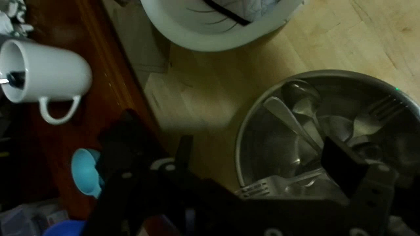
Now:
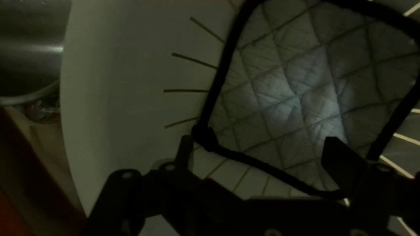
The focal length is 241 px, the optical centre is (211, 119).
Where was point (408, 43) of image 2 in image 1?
out of view
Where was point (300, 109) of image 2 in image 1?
out of view
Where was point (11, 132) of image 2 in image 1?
[105, 15]
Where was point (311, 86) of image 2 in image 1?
out of view
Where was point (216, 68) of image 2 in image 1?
out of view
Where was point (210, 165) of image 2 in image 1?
[204, 11]
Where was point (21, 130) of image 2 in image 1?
[110, 15]
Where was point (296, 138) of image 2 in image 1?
out of view
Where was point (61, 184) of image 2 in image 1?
[126, 48]
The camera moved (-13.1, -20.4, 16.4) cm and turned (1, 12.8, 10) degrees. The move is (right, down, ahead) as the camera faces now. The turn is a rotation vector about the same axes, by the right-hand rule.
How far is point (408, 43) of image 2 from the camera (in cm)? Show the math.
Same point in image 1: out of view, so can't triangulate
Depth ≈ 17.1 cm
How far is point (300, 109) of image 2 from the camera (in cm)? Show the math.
Same point in image 1: out of view, so can't triangulate
Depth ≈ 21.4 cm
